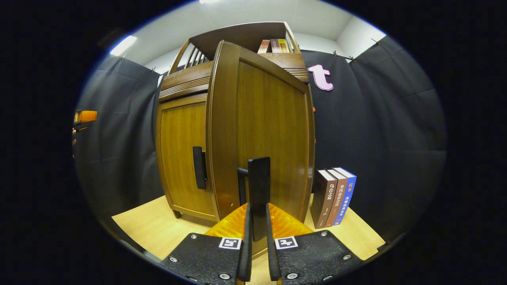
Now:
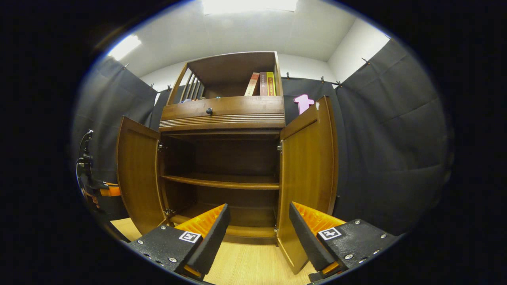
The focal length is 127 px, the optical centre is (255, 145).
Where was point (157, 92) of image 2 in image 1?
[160, 75]
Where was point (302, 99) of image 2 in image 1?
[316, 69]
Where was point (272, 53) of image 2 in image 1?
[282, 23]
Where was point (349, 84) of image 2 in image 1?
[363, 59]
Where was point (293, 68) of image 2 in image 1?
[303, 43]
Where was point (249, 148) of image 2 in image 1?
hidden
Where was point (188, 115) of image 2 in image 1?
[190, 78]
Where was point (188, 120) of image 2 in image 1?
[190, 83]
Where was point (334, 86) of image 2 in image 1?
[348, 60]
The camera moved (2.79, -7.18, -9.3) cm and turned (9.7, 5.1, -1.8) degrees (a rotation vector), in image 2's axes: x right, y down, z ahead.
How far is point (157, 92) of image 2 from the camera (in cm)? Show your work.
In image 1: (160, 75)
Lens distortion: too large to triangulate
Estimated depth ~ 97.7 cm
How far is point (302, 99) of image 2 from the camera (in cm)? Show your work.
In image 1: (316, 69)
Lens distortion: too large to triangulate
Estimated depth ~ 101.4 cm
